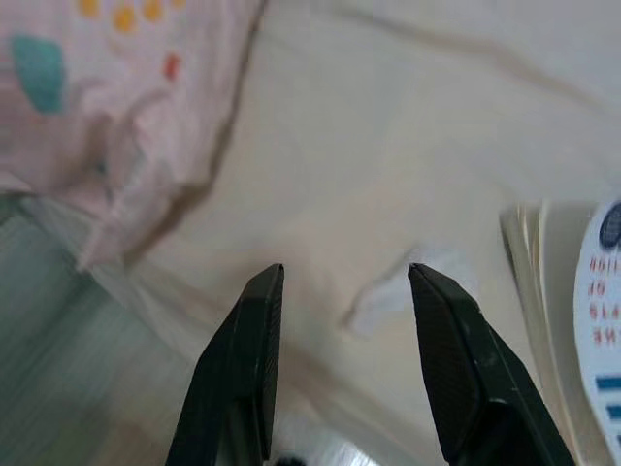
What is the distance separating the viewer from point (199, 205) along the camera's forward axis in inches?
12.97

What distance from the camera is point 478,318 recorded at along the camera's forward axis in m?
0.08

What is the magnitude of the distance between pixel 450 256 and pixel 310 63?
0.23 metres

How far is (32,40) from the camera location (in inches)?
9.60

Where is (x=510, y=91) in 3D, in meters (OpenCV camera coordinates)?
(0.187, -0.130, 0.369)

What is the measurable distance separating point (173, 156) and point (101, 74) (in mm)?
65

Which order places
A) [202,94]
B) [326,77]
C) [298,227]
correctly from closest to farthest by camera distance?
[202,94] → [298,227] → [326,77]

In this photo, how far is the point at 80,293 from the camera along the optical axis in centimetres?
85.8

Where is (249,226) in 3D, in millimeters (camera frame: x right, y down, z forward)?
(-51, -2, 320)

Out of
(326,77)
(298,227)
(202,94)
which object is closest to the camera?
(202,94)

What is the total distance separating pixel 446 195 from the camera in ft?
1.06

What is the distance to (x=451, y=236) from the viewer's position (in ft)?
1.01

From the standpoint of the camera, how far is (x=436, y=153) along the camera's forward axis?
342 millimetres

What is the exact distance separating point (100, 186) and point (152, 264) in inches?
2.88

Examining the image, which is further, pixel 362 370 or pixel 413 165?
pixel 413 165

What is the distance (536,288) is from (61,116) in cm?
34.8

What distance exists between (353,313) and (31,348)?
0.86 meters

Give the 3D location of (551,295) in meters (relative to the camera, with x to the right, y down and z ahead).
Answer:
(0.165, 0.045, 0.270)

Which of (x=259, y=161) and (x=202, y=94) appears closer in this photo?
(x=202, y=94)

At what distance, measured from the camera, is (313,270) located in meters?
0.30

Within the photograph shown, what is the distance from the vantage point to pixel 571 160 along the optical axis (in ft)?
1.10

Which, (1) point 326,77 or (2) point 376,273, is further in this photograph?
(1) point 326,77
